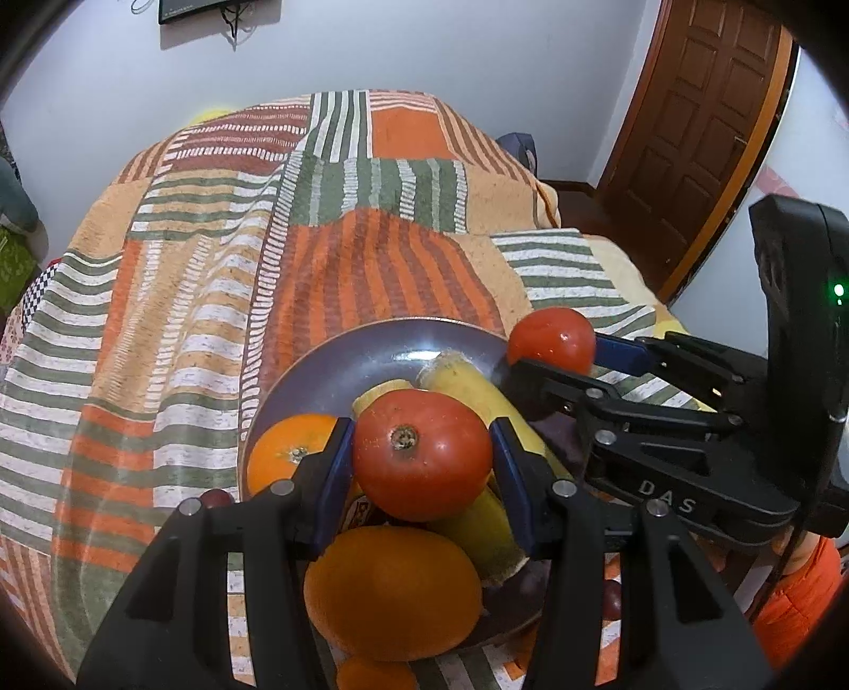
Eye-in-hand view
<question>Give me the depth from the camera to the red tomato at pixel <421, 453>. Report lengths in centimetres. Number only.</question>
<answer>9.3</answer>
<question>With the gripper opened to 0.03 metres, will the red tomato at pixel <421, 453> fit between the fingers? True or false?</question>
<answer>False.</answer>
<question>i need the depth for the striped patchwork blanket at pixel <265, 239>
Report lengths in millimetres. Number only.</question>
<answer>245</answer>
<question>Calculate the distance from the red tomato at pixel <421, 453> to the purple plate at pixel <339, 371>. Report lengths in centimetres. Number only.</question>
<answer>11.1</answer>
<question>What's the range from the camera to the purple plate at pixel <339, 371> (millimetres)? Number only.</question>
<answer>191</answer>
